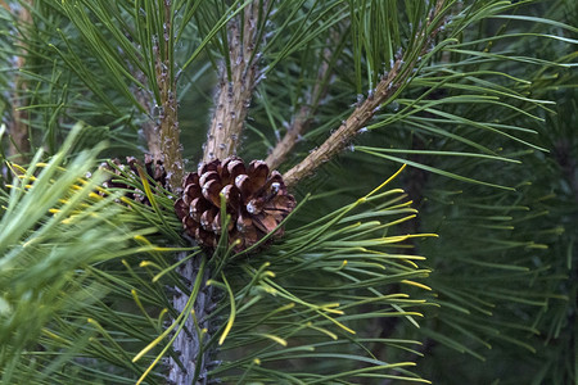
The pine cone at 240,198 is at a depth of 52.5 cm.
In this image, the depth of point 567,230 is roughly 74.0 cm.
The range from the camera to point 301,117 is 68.0 cm.
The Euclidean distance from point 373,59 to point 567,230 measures 25.6 cm.
